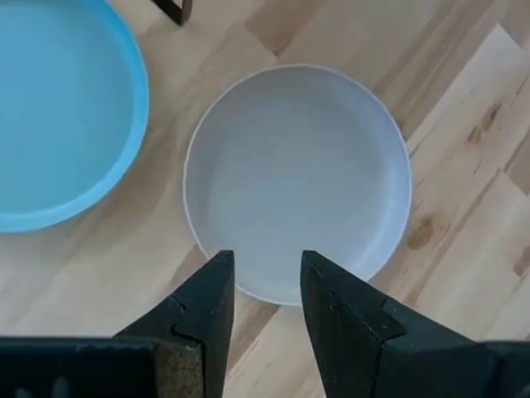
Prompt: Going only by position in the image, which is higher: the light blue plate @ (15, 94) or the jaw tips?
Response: the light blue plate @ (15, 94)

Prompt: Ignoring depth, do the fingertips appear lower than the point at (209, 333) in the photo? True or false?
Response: false

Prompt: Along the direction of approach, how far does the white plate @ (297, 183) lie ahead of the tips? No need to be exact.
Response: 19 centimeters

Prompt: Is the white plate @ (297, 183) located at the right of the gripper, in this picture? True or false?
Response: true

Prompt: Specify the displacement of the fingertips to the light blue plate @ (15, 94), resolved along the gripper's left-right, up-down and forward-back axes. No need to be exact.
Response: left: 17 centimeters; up: 4 centimeters; forward: 17 centimeters

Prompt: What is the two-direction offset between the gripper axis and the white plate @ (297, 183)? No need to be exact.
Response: right: 4 centimeters; down: 3 centimeters

